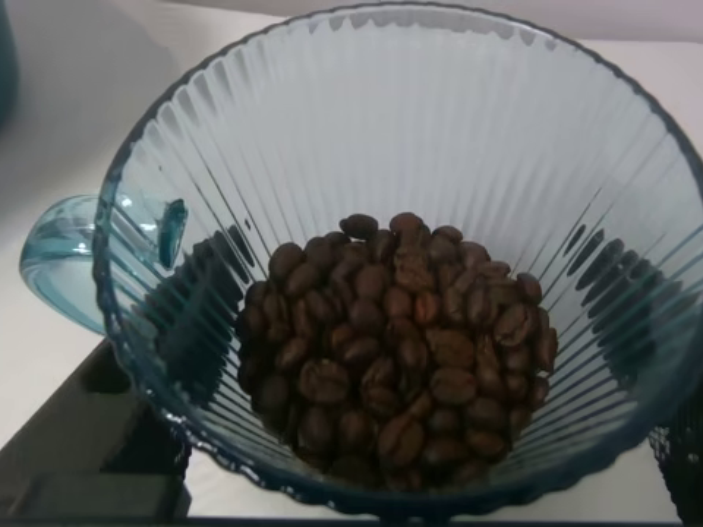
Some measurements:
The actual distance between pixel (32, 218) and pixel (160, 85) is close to 0.089 m.
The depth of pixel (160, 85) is 0.244 m.
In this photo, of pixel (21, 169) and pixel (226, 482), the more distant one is pixel (21, 169).
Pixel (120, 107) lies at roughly 0.237 m from the camera.
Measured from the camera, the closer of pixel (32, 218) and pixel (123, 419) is pixel (123, 419).
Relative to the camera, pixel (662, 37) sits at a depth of 0.243 m.
